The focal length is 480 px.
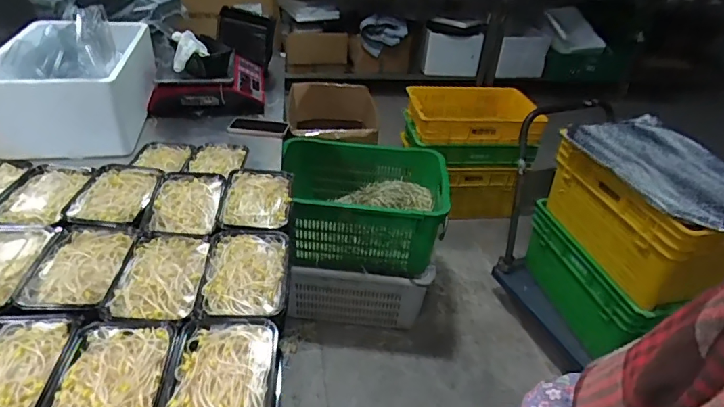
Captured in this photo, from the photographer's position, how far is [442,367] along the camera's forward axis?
5.729 ft

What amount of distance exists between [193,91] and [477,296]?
141.7 cm

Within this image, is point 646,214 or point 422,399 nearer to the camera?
point 646,214

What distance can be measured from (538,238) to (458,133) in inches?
23.96

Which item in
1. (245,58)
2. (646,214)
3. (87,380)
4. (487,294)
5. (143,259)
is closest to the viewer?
(87,380)

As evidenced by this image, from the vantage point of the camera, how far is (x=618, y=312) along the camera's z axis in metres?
1.471

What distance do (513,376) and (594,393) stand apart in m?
1.610

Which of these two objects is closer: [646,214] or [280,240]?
[280,240]

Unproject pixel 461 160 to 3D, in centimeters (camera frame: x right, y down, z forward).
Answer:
(48.5, -21.0, 234.6)

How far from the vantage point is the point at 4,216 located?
782mm

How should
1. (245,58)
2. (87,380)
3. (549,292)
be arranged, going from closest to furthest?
(87,380) < (245,58) < (549,292)

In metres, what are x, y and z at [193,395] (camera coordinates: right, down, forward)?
(-0.191, 0.219, 0.545)

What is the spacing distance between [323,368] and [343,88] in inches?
57.37

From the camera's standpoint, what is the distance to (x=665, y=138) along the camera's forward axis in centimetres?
164.2

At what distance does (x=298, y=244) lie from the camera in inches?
64.08

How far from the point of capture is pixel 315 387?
1595 millimetres

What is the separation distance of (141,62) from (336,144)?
0.775 meters

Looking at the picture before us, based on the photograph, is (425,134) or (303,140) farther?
(425,134)

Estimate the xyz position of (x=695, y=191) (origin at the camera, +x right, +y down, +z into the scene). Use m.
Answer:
(0.944, -0.033, 1.357)

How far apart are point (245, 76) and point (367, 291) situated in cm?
83.9

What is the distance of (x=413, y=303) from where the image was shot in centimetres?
177.9

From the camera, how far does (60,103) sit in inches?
43.01

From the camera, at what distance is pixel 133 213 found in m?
0.819
